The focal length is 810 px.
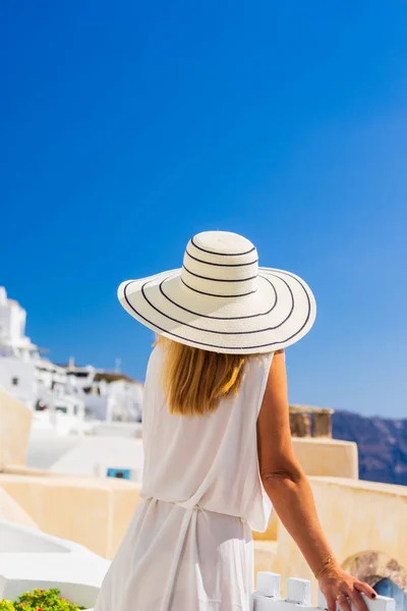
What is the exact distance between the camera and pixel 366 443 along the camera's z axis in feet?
208

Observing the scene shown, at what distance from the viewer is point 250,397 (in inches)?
81.4

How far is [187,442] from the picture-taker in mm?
2141

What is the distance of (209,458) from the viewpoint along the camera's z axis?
212 cm

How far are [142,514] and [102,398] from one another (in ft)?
235

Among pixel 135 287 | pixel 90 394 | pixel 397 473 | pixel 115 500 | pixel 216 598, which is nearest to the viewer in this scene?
pixel 216 598

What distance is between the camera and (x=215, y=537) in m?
2.05

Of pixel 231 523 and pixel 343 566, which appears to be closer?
pixel 231 523

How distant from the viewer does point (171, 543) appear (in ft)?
6.82

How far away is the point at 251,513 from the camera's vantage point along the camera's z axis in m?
2.10

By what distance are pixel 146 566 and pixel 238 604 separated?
0.25 m

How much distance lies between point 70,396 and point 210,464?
64.9m

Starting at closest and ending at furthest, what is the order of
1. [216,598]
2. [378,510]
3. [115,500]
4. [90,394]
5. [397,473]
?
[216,598]
[378,510]
[115,500]
[397,473]
[90,394]

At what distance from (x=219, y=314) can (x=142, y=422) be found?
1.24ft

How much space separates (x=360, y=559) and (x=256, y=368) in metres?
6.51

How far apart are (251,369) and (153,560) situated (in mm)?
555

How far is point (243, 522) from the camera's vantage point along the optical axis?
6.89 ft

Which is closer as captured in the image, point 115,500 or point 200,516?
point 200,516

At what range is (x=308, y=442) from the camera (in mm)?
15523

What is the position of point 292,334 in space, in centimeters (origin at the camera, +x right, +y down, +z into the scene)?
(24, 8, 215)

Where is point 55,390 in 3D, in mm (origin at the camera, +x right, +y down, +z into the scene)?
(-12565, 7211, 68625)

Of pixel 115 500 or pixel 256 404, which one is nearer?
pixel 256 404

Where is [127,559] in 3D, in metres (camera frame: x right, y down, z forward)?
(-0.20, 0.67, 2.14)
